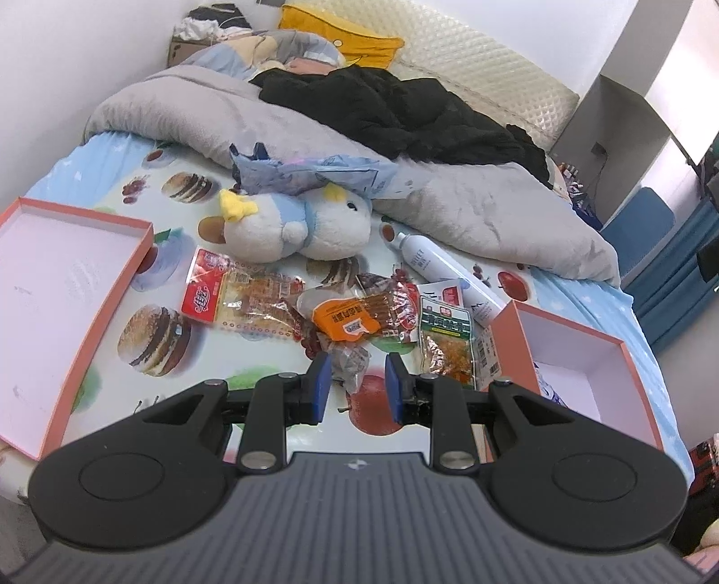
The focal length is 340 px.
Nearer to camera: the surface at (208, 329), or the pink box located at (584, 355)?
the surface at (208, 329)
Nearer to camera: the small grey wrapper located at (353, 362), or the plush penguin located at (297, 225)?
the small grey wrapper
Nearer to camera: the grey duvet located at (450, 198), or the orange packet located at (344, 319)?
the orange packet
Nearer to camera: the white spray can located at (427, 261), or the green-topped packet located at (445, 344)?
the green-topped packet
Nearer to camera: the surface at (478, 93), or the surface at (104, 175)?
the surface at (104, 175)
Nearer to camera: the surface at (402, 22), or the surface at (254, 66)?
the surface at (254, 66)
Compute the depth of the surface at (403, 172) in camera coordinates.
approximately 47.7 centimeters
